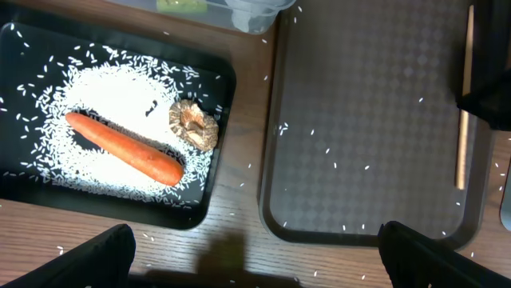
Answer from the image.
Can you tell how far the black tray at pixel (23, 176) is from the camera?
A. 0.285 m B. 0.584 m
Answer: A.
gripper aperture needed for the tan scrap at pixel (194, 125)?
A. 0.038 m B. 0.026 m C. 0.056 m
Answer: A.
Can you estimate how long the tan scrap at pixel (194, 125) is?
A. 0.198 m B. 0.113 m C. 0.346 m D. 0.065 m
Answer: D.
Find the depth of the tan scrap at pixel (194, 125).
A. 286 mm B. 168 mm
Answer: A.
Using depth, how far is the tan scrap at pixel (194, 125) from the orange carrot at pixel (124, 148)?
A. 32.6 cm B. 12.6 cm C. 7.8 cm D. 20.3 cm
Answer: C.
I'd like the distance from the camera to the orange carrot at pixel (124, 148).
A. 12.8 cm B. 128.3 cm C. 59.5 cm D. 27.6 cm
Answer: D.
